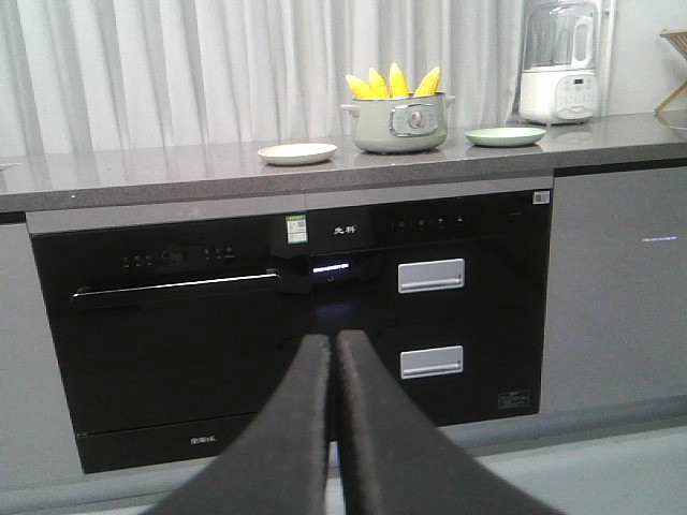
### Camera distance of point (x=107, y=308)? Tell me briefly.
Approximately 1.19 m.

### From the viewpoint of this shot, is point (x=442, y=134) under 3 m away?
yes

### Point (x=678, y=412) or point (x=296, y=336): which one is farther away from the camera? Tell me briefly.
The more distant is point (x=678, y=412).

### What's the as-the-crow-flies distance from point (x=296, y=336) to the grey pot at pixel (x=397, y=128)? Tell me briefly.
0.55 m or so.

### Guess how far the grey pot at pixel (x=397, y=128) is from the lens. Tell me briefly.
It's 1.26 m away.

### In three-dimensional space, how far apart are point (x=442, y=134) and point (x=402, y=147)? Tell me briefly.
About 0.12 m.

### Could you estimate how far point (x=402, y=147) is from the camera? Tell me briefly.
Around 1.28 m.

### What's the as-the-crow-flies distance from point (x=107, y=308) to point (x=400, y=384)? Tell me briefly.
Roughly 0.73 m in a straight line.

